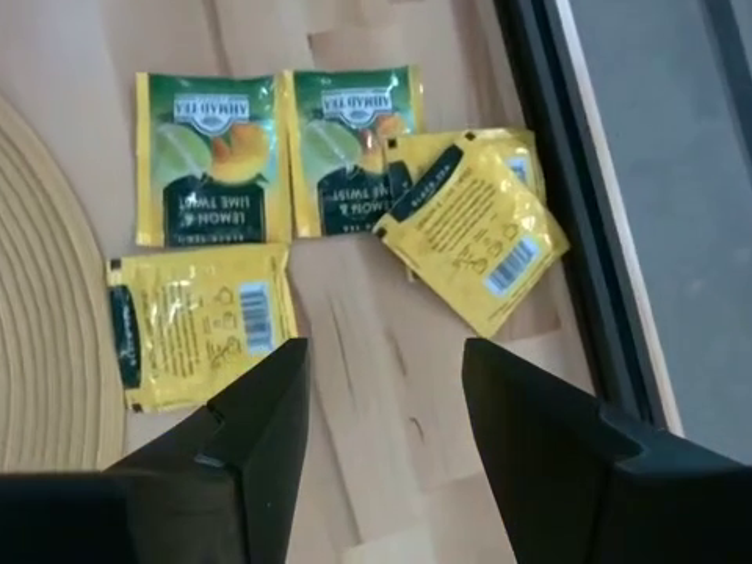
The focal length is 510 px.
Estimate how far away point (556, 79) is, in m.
0.236
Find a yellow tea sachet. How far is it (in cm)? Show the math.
Location: (210, 143)
Opposite edges: (213, 77), (213, 243)
Span in pixels = 243 - 77 = 166 px
Actual span ~ 7.3 cm
Depth = focal length * actual span / span in pixels = 510 * 7.3 / 166 = 22.4 cm
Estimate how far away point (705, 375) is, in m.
1.029
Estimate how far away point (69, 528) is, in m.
0.033
